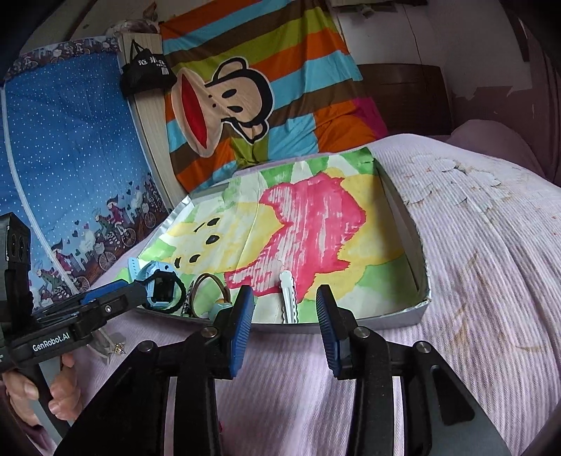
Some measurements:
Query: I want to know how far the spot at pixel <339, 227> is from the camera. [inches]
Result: 9.6
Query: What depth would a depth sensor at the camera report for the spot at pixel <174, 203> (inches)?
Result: 51.2
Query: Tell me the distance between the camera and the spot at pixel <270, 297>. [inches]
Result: 7.8
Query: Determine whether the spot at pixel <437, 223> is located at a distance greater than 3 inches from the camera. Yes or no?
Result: Yes
